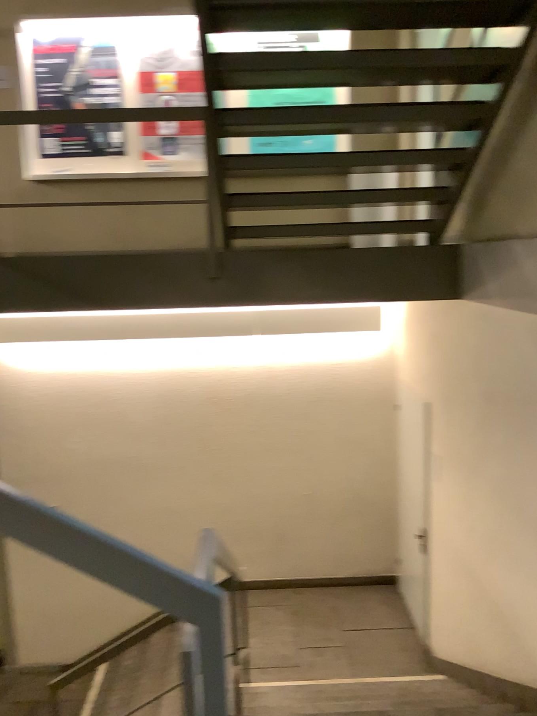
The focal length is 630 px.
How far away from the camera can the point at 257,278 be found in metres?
4.12

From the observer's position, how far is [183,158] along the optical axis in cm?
387

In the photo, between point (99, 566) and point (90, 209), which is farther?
point (90, 209)

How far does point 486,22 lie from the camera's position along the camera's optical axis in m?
2.58

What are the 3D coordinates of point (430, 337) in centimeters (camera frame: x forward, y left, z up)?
(409, -105, 13)

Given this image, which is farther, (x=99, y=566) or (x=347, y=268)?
(x=347, y=268)

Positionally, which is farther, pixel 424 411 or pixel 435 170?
pixel 424 411

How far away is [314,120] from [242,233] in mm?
1038

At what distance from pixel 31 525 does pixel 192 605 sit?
0.35 meters

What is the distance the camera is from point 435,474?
3939 mm

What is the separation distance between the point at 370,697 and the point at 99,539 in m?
2.90

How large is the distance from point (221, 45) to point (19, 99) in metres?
1.61

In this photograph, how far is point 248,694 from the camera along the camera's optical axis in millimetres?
3798

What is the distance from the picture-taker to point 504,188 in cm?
374

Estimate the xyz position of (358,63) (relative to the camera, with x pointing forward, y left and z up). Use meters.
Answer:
(2.82, -0.41, 1.32)

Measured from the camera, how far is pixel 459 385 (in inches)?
145

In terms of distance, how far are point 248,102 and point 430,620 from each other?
3412 mm

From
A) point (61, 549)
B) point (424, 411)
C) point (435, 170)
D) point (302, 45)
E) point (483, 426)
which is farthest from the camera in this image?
point (424, 411)

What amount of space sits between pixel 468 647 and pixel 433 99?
2.99 metres

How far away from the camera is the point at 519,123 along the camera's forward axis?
10.9ft

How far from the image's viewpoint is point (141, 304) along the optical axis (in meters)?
4.03

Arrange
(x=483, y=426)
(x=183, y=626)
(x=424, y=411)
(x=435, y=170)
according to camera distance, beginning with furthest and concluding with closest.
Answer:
(x=424, y=411), (x=483, y=426), (x=435, y=170), (x=183, y=626)

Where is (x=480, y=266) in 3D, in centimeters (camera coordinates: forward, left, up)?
(390, -131, 57)
